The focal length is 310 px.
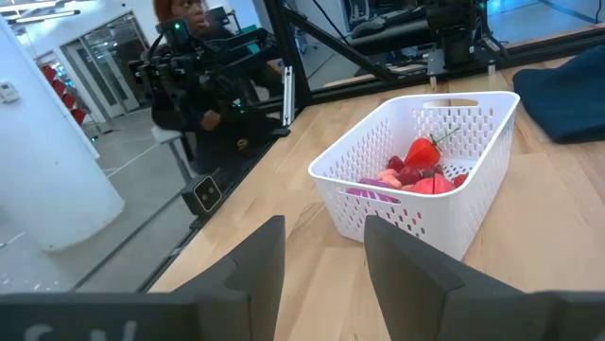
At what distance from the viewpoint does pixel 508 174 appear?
13.11 inches

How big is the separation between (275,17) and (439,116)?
0.496 m

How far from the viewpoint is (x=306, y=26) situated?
0.698m

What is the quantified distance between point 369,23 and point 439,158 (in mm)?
920

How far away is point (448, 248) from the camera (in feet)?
0.765

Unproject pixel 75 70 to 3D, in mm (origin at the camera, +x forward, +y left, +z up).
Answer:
(4620, 3428, 1553)

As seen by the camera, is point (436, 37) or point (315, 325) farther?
point (436, 37)

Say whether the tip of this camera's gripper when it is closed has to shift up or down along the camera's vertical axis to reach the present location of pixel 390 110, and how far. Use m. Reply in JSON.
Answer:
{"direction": "up", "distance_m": 0.096}

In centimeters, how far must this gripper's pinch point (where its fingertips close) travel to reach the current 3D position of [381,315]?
17.1

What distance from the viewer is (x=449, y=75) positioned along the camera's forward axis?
2.098 ft

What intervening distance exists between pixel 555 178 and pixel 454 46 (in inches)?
16.48

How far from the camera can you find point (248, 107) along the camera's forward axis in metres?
0.878

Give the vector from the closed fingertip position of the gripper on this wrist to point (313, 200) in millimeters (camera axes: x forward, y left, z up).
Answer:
(303, -7, -19)

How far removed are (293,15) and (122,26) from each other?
202.21 inches

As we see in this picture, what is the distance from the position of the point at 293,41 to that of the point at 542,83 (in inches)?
19.61

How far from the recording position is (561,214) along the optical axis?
26.7cm

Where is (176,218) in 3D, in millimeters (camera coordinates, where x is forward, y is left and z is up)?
(2263, 916, -339)

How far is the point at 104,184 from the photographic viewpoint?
95.14 inches

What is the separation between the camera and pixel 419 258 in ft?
0.237

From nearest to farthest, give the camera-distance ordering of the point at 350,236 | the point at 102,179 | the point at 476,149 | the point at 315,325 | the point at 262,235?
the point at 262,235 → the point at 315,325 → the point at 350,236 → the point at 476,149 → the point at 102,179

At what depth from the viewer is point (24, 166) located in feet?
6.395

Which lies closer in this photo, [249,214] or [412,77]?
[249,214]

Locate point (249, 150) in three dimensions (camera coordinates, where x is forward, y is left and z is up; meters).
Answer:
(0.710, 0.118, 0.052)

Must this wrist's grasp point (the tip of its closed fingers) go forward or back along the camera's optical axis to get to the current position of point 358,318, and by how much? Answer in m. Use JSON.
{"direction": "forward", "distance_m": 0.136}

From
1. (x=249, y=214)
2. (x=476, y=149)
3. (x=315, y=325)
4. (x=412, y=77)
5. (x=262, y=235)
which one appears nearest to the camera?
(x=262, y=235)

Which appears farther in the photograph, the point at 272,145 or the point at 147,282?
the point at 272,145

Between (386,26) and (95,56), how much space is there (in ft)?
16.783
